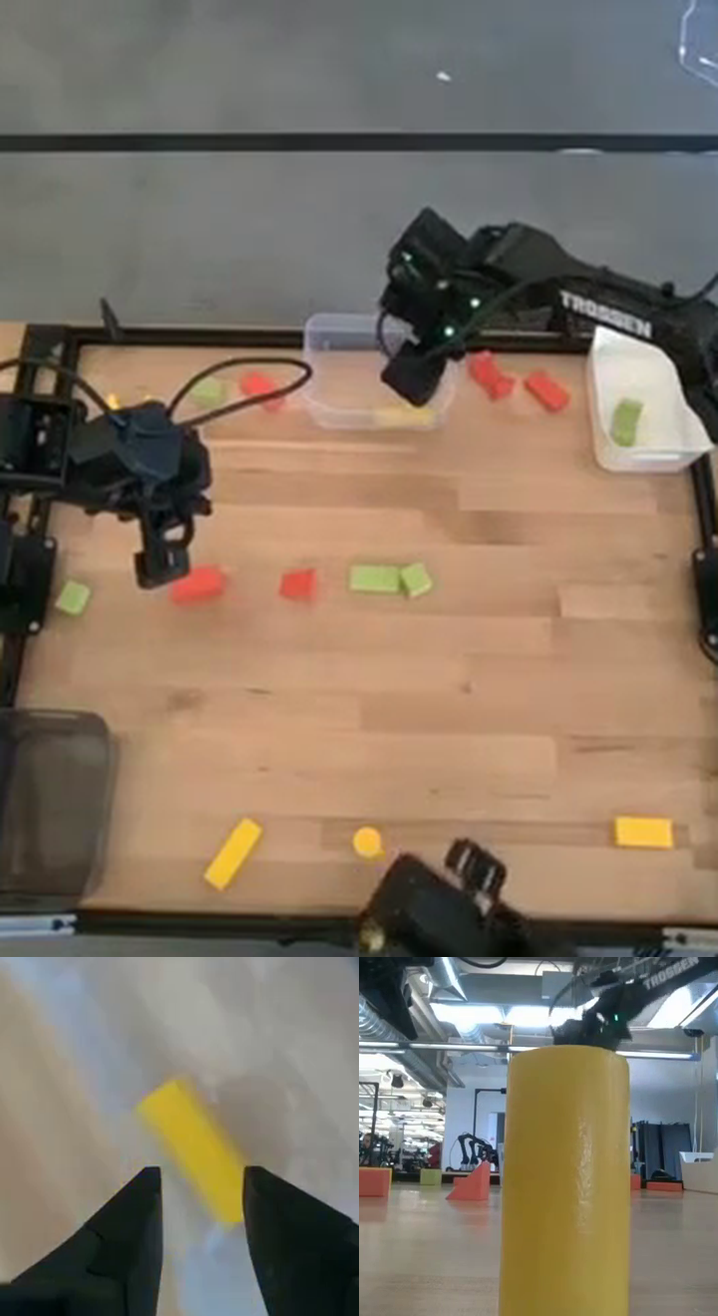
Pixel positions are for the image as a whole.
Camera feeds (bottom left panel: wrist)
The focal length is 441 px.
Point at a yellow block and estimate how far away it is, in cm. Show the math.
Pixel: (192, 1148)
Edges: (181, 1167), (226, 1135)
Span in pixels = √((226 − 181)² + (1167 − 1135)²) = 55 px
True span ≈ 2.6 cm
Depth = focal length × true span ÷ span in pixels = 441 × 2.6 ÷ 55 = 20.8 cm
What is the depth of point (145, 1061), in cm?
23.1
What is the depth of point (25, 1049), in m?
0.24
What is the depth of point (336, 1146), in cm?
21.3
